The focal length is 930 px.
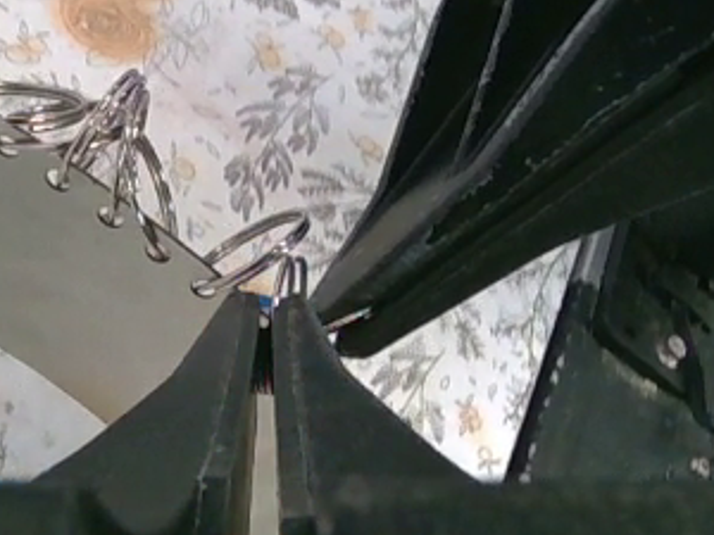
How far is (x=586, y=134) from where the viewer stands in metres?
0.142

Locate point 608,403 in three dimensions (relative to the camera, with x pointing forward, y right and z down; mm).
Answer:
(409, 106, 57)

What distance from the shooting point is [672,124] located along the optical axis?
0.453ft

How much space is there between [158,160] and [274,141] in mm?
59

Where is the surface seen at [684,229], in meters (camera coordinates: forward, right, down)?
(0.466, 0.160, -0.019)

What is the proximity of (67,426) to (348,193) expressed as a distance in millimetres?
166

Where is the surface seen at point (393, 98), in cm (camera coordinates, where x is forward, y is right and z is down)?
(44.9, 1.7, -8.2)

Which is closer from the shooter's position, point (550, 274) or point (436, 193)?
point (436, 193)

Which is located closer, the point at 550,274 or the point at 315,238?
the point at 315,238

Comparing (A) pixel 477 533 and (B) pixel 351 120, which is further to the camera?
(B) pixel 351 120

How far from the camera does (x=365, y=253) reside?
16.3 cm

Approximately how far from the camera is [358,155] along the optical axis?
411mm

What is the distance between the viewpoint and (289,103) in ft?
1.330

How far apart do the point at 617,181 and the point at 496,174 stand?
1.8cm

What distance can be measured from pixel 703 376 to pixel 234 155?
239mm

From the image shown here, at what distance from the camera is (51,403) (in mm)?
276

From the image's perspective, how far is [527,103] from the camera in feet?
0.461

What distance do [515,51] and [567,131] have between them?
0.027m

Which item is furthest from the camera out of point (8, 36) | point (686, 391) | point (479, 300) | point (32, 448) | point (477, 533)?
point (686, 391)

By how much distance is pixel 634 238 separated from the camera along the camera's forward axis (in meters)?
0.470

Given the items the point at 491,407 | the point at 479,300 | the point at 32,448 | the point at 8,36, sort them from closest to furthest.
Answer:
1. the point at 32,448
2. the point at 8,36
3. the point at 491,407
4. the point at 479,300

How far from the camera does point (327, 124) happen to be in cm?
41.1

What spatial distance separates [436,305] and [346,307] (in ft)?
0.050
